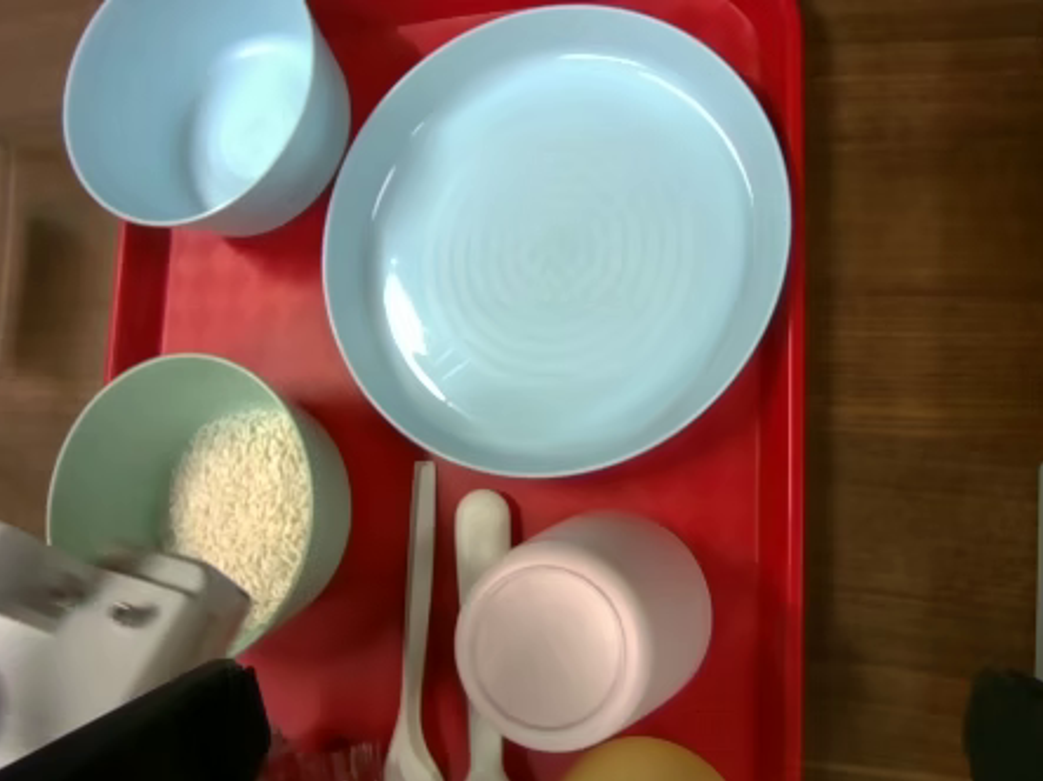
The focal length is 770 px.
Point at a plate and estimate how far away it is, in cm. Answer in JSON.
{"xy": [556, 243], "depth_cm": 30.9}
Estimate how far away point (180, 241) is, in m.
0.35
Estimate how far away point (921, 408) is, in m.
0.28
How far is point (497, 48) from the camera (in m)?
0.31
